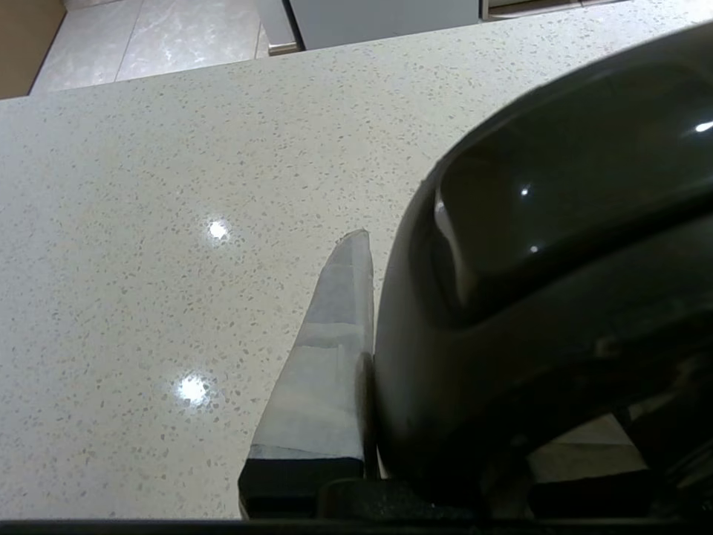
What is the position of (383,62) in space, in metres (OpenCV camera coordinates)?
(0.024, -0.188, 0.447)

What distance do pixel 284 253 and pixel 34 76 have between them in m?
2.506

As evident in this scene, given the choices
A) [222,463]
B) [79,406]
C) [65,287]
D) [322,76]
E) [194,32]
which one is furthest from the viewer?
[194,32]

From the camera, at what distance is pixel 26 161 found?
49.0cm

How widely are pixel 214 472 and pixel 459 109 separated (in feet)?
1.079

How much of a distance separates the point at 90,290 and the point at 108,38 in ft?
7.844

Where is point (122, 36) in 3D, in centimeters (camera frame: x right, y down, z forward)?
(-108.0, -106.4, 225.3)

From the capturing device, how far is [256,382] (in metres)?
0.325

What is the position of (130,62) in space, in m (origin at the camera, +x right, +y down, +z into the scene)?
(-0.990, -0.893, 2.131)

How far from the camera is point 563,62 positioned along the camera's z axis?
0.404 meters

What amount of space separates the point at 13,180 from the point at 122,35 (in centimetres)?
217.1

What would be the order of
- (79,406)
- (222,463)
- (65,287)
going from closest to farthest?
1. (222,463)
2. (79,406)
3. (65,287)

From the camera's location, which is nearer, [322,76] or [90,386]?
[90,386]

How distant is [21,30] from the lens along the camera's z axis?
7.215 ft

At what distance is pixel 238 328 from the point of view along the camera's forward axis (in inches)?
13.68

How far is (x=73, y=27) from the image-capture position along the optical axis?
239.9 centimetres

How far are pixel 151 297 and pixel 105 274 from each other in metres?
0.054

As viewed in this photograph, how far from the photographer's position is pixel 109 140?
47.9cm

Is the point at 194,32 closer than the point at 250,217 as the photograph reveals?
No

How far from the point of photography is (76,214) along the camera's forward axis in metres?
0.438

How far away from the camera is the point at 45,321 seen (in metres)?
0.389

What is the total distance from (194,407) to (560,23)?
17.25 inches

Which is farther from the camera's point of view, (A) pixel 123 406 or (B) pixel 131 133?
(B) pixel 131 133
